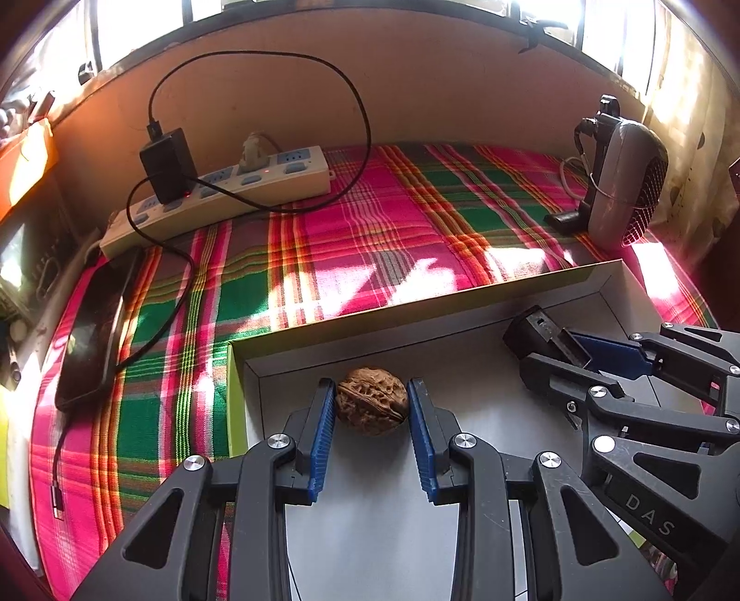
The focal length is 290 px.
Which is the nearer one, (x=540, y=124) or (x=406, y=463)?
(x=406, y=463)

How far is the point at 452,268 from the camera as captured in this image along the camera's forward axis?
18.0 centimetres

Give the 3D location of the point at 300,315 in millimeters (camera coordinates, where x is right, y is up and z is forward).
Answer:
(-39, 0, 157)

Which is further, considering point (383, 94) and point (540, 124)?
point (540, 124)

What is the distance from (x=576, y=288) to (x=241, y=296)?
21.4cm

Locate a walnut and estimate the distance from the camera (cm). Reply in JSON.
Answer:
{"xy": [372, 400], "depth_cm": 10.3}

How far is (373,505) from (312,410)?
0.050 metres

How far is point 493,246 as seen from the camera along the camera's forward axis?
0.639ft

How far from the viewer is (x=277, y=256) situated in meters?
0.189

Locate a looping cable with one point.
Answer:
(367, 122)

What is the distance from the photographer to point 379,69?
0.244 meters

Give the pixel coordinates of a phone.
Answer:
(93, 333)

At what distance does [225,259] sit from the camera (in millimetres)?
192

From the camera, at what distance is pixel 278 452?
7.3cm

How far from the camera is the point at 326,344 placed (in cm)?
12.2

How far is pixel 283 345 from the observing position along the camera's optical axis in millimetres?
115

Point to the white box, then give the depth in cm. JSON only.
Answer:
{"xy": [416, 319], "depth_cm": 12.5}

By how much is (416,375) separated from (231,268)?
5.76 inches

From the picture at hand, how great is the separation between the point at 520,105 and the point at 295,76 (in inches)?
12.31

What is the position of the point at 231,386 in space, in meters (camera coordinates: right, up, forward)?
(-0.052, -0.027, 0.096)

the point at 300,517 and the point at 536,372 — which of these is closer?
the point at 300,517
